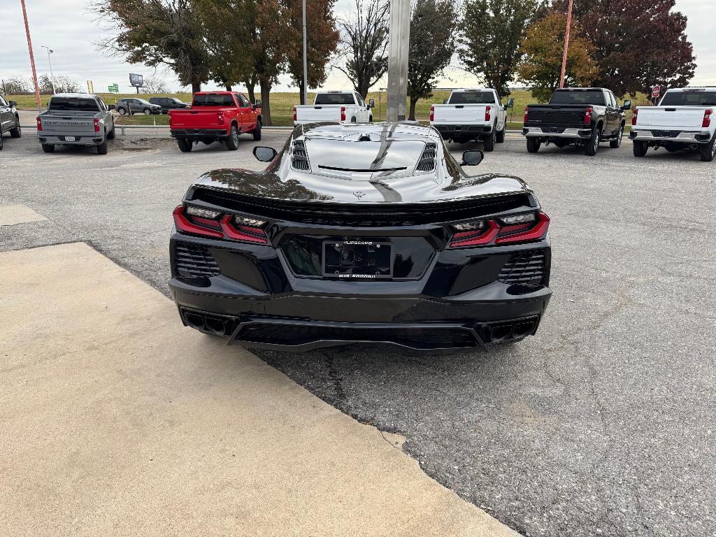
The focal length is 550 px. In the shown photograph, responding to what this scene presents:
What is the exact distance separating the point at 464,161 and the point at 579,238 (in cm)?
260

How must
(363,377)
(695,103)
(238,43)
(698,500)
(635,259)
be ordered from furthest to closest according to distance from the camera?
1. (238,43)
2. (695,103)
3. (635,259)
4. (363,377)
5. (698,500)

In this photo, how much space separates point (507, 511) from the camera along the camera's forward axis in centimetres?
226

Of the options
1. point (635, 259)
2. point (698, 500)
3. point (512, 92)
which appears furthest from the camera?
point (512, 92)

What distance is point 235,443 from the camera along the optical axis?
270cm

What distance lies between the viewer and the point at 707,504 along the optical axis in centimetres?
229

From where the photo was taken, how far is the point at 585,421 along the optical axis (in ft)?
9.59

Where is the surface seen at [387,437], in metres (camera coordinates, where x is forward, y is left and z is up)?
(2.77, -0.15, -0.86)

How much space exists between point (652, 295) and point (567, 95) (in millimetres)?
15194

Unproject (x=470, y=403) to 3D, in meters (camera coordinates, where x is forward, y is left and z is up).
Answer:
(3.10, -0.64, -0.76)

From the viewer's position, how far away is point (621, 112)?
1978 cm

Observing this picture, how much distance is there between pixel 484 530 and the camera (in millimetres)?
2154

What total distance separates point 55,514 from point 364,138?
3.21 meters

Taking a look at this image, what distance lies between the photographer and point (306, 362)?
3.54m

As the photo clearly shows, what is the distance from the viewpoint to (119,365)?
3.48 metres

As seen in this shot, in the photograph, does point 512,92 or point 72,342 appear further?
point 512,92

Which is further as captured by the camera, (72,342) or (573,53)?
(573,53)

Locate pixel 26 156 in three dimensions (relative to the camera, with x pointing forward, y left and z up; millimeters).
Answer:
(15992, 9687, 3263)

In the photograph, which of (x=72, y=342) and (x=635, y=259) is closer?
(x=72, y=342)

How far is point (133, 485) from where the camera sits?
7.88 ft

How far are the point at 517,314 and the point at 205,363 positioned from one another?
6.43 ft

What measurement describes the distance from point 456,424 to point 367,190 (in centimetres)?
134

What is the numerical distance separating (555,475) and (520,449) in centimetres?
22
